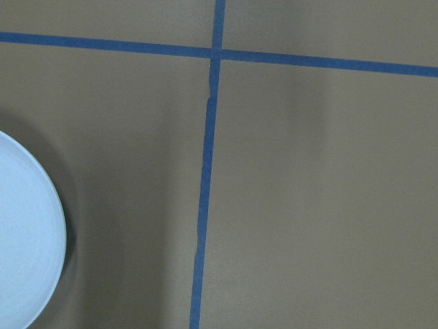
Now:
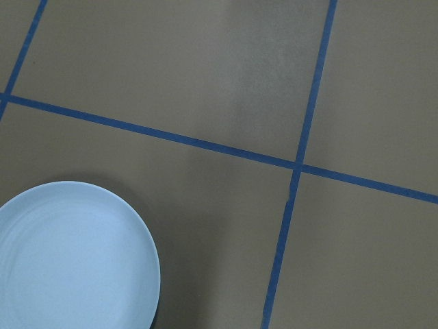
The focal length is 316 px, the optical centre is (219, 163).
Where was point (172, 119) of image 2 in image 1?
[46, 17]
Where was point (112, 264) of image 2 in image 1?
[10, 207]
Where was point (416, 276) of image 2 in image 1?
[366, 162]
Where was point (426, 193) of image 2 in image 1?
[373, 63]
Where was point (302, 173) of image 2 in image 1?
[221, 61]
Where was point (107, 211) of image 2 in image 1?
out of view
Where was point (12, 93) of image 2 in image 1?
out of view
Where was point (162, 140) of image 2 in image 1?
[40, 46]
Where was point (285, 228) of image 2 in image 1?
[210, 132]
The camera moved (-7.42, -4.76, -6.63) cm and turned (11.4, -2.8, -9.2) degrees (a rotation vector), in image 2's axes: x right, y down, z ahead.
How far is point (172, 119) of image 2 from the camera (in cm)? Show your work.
Same point in image 1: (46, 17)
Lens distortion: small
With the camera's turn undone = (46, 17) rotated by (-11.4, 2.8, 9.2) degrees = (95, 68)
Shift in x = 95 - 172 = -77 px
Pixels from centre = 95 - 219 = -124 px
Depth = (focal length × move right - pixels from centre × move ahead) / shift = (316 × (-7.42) - (-124) × (-6.63)) / (-77) = (-2344.72 - 822.12) / (-77) = -3166.84 / (-77) = 41.1 cm
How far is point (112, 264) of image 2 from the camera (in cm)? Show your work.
Same point in image 1: (10, 207)
Lens distortion: small
With the camera's turn undone = (10, 207) rotated by (-11.4, 2.8, 9.2) degrees = (15, 237)
Shift in x = 15 - 112 = -97 px
Pixels from centre = 15 - 219 = -204 px
Depth = (focal length × move right - pixels from centre × move ahead) / shift = (316 × (-7.42) - (-204) × (-6.63)) / (-97) = (-2344.72 - 1352.52) / (-97) = -3697.24 / (-97) = 38.1 cm
